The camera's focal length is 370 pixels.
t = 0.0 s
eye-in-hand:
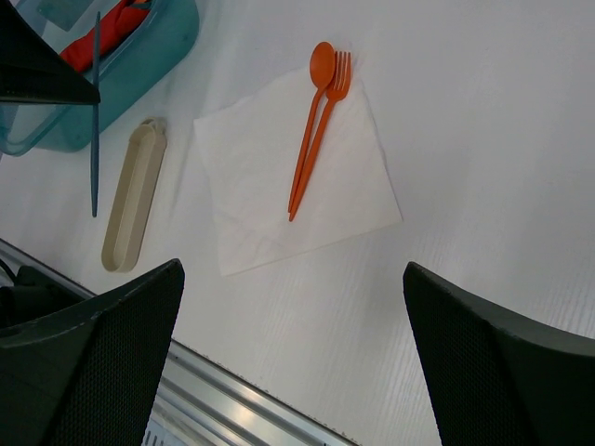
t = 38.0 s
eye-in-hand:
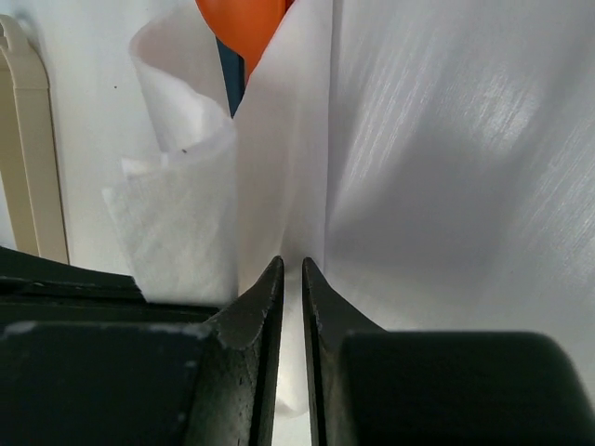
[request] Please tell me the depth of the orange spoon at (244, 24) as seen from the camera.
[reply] 12.1 cm
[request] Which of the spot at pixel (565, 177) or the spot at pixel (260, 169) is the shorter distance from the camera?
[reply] The spot at pixel (565, 177)
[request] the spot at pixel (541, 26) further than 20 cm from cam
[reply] No
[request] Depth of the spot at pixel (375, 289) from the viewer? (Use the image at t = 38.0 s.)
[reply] 14.2 cm
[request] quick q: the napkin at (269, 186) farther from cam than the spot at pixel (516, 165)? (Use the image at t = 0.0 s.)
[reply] Yes
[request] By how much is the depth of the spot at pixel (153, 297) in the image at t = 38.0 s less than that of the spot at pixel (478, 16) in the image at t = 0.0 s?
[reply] 22.2 cm
